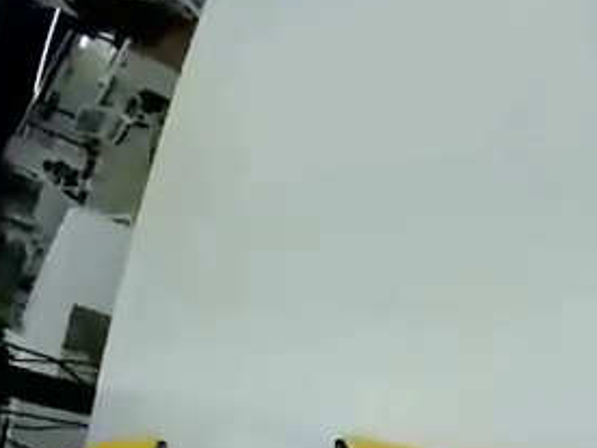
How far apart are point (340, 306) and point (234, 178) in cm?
14.6

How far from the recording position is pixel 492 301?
0.351 ft

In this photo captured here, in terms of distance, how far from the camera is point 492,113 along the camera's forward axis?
0.416 ft

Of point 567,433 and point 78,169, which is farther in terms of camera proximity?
point 78,169

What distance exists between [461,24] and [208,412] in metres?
0.20

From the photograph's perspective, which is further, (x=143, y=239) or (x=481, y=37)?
(x=143, y=239)

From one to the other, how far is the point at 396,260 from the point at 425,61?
3.05 inches

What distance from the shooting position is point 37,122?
4.54 metres

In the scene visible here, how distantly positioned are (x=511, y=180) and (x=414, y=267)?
3.9 centimetres

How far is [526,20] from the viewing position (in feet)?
0.40

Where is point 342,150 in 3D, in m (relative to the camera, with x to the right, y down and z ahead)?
(0.019, -0.031, 0.189)

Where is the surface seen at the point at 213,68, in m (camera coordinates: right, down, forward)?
(-0.083, -0.157, 0.435)

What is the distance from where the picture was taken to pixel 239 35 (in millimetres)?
400

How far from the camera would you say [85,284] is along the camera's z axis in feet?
5.58

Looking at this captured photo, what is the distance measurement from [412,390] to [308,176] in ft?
0.38

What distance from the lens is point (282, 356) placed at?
6.81 inches

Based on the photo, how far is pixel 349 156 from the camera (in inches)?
7.21

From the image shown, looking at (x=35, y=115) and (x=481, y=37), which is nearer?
(x=481, y=37)

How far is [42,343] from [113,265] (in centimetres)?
45.0

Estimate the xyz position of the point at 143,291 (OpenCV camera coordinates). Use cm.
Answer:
(-12.7, 5.5, 35.9)

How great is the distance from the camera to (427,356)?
0.385 feet

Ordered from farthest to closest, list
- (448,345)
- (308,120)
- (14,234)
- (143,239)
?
(14,234)
(143,239)
(308,120)
(448,345)

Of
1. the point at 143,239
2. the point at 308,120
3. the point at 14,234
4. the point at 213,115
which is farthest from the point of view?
the point at 14,234
